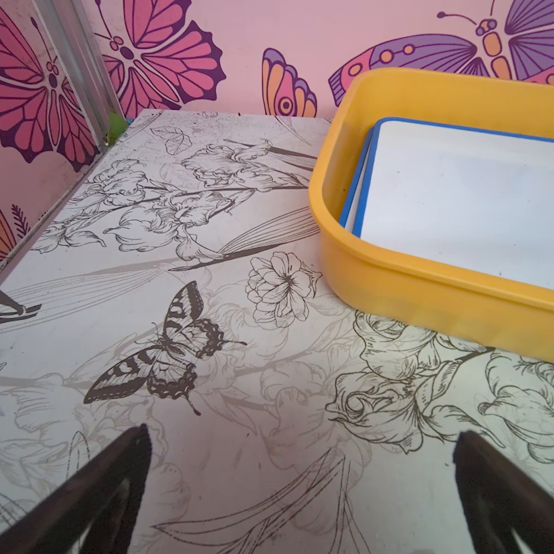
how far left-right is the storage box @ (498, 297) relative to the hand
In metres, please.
0.093 m to the right, roughly.
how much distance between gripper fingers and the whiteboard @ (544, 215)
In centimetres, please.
I'd put it at 23.8 cm.
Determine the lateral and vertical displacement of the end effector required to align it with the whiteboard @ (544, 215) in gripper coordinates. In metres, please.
Go 0.177 m to the right and 0.020 m up.
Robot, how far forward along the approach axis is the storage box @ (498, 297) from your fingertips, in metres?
The storage box @ (498, 297) is 0.063 m ahead.
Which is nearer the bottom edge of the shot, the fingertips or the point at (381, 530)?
The point at (381, 530) is nearer the bottom of the shot than the fingertips.
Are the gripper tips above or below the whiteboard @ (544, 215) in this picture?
In the picture, the gripper tips are below the whiteboard @ (544, 215).
